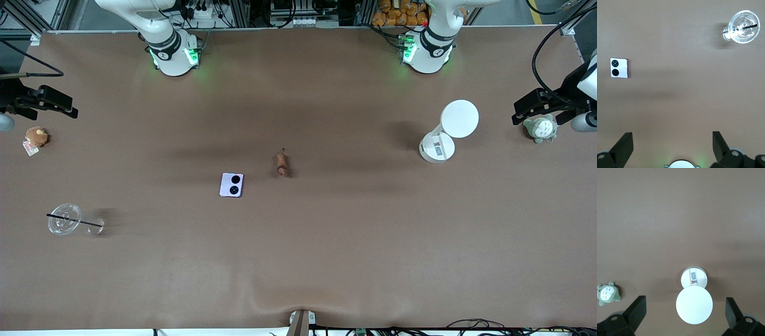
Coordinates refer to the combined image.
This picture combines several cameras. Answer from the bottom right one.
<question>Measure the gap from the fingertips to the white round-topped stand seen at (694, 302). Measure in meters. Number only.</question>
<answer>0.290</answer>
